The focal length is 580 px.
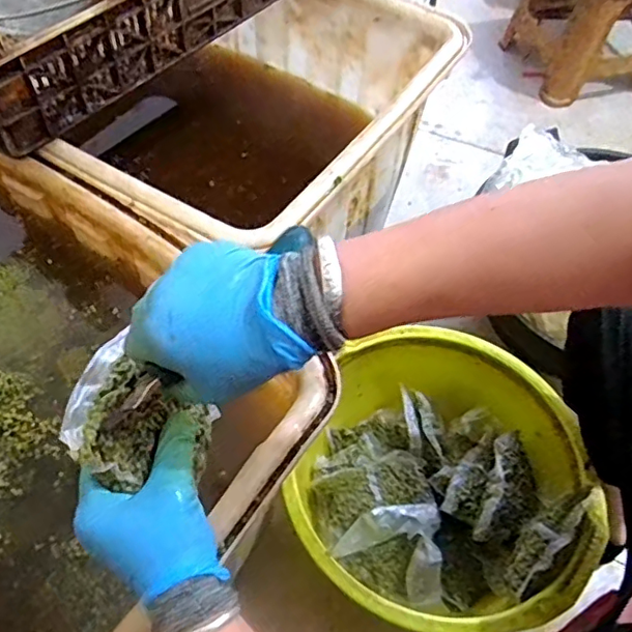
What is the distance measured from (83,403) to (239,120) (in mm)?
936

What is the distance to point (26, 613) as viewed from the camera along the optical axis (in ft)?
1.578

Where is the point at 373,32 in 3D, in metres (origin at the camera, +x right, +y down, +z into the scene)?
(0.089, -0.449, 0.933)

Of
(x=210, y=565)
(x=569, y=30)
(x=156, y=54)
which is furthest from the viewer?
(x=569, y=30)

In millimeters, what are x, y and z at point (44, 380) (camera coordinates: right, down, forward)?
(-289, 69, 595)

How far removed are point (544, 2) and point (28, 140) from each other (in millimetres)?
1251

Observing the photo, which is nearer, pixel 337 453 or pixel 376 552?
pixel 376 552

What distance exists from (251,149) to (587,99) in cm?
84.4

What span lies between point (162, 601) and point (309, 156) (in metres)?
0.959

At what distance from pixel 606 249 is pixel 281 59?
0.904 metres

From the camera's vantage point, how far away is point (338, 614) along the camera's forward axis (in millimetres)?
829

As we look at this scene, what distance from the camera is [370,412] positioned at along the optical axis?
97.8cm

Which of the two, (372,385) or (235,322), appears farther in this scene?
(372,385)

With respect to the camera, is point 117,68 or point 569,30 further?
point 569,30

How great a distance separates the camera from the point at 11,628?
0.475 metres

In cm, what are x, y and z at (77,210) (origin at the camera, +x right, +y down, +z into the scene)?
(-28.2, -12.4, 66.4)

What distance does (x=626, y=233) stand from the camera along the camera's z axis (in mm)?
313

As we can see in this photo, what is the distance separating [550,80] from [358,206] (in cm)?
85.0

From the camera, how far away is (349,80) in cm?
101.3

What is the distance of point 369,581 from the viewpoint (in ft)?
2.638

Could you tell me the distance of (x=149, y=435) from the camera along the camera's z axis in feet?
1.230

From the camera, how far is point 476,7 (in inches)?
65.48

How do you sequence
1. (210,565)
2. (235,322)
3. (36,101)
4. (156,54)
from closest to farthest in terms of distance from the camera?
(235,322) → (210,565) → (36,101) → (156,54)
